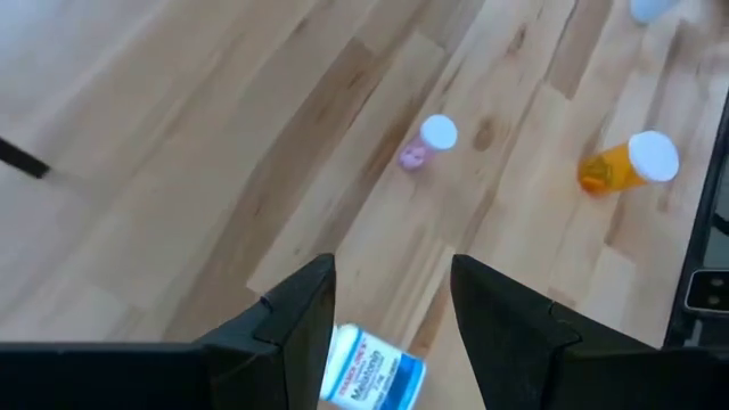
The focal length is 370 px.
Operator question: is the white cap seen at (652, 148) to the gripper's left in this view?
no
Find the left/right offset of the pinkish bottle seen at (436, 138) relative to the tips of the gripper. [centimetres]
right by 3.9 cm
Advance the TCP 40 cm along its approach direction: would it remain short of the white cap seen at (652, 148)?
no
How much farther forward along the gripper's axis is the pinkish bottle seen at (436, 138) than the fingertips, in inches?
approximately 6.6 in
